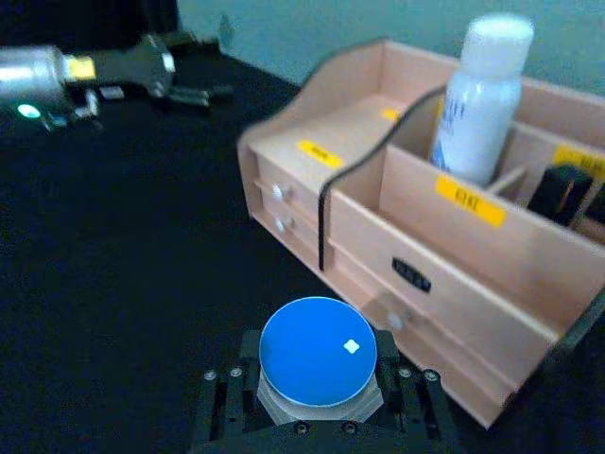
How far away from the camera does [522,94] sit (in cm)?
29.3

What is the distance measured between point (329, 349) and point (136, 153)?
1.452ft

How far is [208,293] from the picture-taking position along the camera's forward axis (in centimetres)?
31.8

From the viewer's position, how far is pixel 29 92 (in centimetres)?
32.1

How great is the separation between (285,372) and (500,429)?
0.494 feet

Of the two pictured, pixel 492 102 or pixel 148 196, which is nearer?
pixel 492 102

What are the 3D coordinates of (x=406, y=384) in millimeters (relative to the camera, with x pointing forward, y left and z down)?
(134, -39, 57)

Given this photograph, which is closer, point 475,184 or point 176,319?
point 475,184

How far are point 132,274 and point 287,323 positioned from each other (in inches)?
9.18

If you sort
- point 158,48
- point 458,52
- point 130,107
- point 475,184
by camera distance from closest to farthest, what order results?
point 475,184
point 158,48
point 458,52
point 130,107

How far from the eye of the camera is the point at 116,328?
11.60 inches

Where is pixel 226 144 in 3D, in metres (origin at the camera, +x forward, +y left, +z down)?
(0.509, 0.101, -0.113)

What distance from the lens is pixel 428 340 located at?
261 mm

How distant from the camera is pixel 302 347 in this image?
150mm

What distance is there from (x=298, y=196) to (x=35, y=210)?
0.31 metres

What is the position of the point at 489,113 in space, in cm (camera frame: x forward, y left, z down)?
(22.7, -11.6, -6.9)

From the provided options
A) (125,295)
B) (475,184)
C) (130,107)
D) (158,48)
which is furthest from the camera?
(130,107)

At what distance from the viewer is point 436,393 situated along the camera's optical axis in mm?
127

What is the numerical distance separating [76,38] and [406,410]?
967 millimetres

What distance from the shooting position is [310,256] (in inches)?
13.26

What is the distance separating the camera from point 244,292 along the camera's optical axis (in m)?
0.32

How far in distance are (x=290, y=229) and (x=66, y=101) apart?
0.24 meters

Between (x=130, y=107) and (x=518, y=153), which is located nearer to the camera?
(x=518, y=153)
